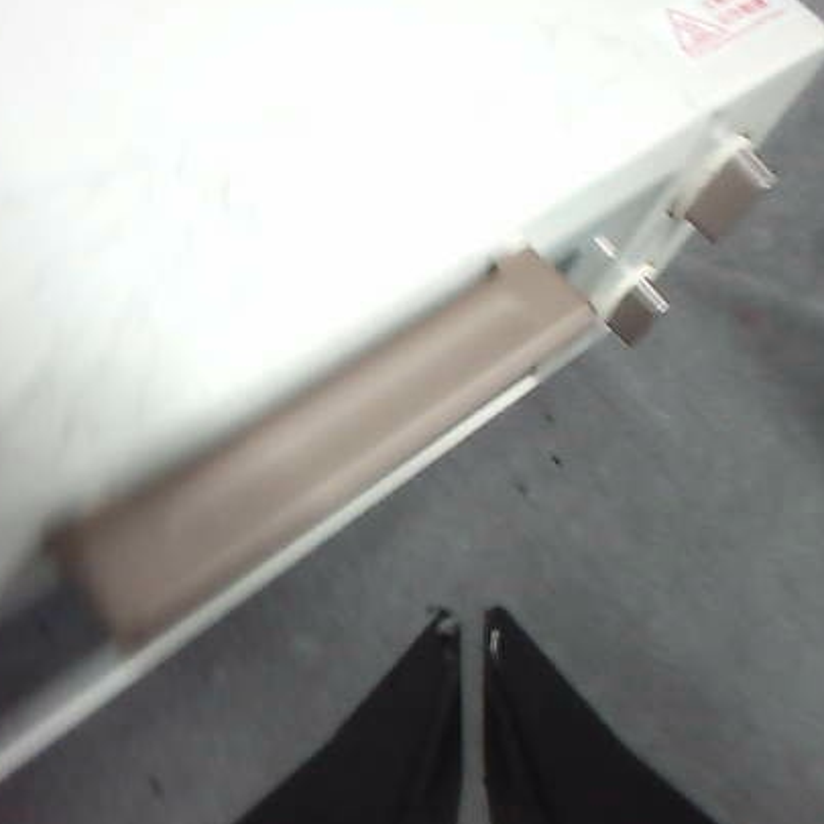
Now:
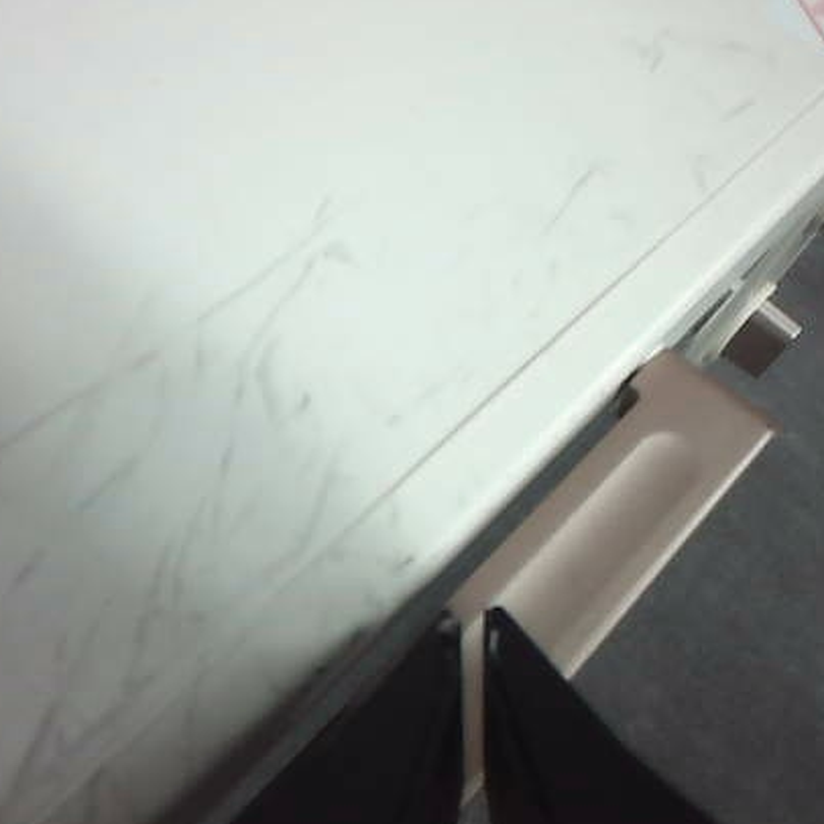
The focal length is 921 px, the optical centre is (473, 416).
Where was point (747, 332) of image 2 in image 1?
[626, 304]
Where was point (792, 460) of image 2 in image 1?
[660, 435]
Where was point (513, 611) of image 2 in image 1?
[380, 390]
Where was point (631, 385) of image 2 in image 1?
[495, 263]
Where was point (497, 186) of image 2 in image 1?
[415, 100]
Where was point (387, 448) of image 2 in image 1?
[304, 255]
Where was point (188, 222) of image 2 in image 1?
[179, 81]
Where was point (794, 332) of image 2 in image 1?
[660, 306]
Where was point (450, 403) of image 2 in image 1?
[355, 236]
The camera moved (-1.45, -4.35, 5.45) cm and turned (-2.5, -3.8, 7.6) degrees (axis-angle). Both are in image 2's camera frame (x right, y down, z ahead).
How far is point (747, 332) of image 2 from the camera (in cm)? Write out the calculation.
Same point in image 1: (626, 304)
Lens distortion: small
Without the rotation = (626, 304) rotated by (2.5, 3.8, -7.6) degrees = (671, 238)
Disparity in y = 238 − 332 = -94 px
Pixels from centre = 238 − 416 = -178 px
Depth = (focal length × move down − pixels from centre × move ahead) ÷ disparity = (921 × (-4.35) − (-178) × 5.45) ÷ (-94) = (-4006.35 − (-970.1)) ÷ (-94) = -3036.25 ÷ (-94) = 32.3 cm
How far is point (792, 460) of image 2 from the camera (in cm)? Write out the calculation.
Same point in image 1: (660, 435)
Lens distortion: small
Without the rotation = (660, 435) rotated by (2.5, 3.8, -7.6) degrees = (723, 365)
Disparity in y = 365 − 460 = -95 px
Pixels from centre = 365 − 416 = -51 px
Depth = (focal length × move down − pixels from centre × move ahead) ÷ disparity = (921 × (-4.35) − (-51) × 5.45) ÷ (-95) = (-4006.35 − (-277.95)) ÷ (-95) = -3728.4 ÷ (-95) = 39.2 cm
